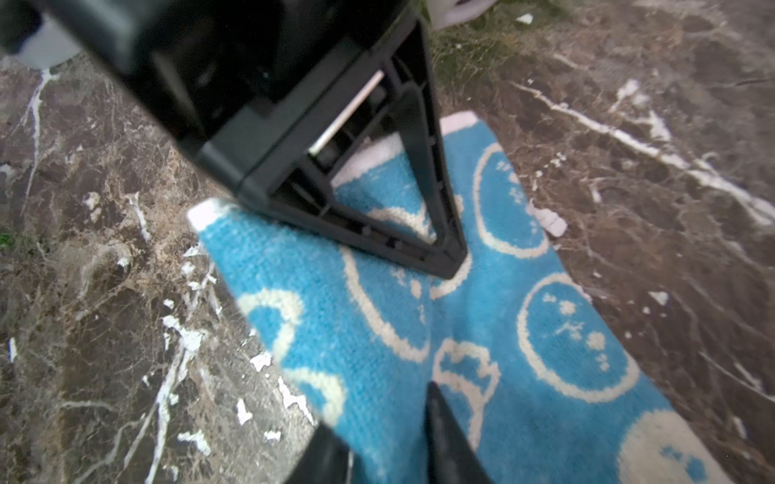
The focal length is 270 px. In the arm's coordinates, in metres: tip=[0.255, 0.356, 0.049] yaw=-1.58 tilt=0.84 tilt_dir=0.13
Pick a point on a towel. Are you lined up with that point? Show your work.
Towel: pixel (582, 439)
Spot straight below the gripper: (395, 384)
Gap right in the picture ~ 0.071 m
Gap up in the picture ~ -0.014 m
Picture right, in the arm's axes = (cos(yaw), sin(yaw)) = (cos(-1.58), sin(-1.58)) = (-0.009, -1.000)
Picture up, in the arm's axes = (-sin(yaw), cos(yaw)) = (1.000, -0.009)
Move = gap right * picture right + gap up * picture up = 0.071 * (-0.009, -1.000) + (-0.014) * (1.000, -0.009) = (-0.015, -0.071) m
New position = tip + move = (0.255, 0.356) + (-0.015, -0.071) = (0.240, 0.285) m
Distance to move = sqrt((-0.015)**2 + (-0.071)**2) = 0.073 m
Lined up (within 0.02 m)? 0.073 >= 0.02, so no
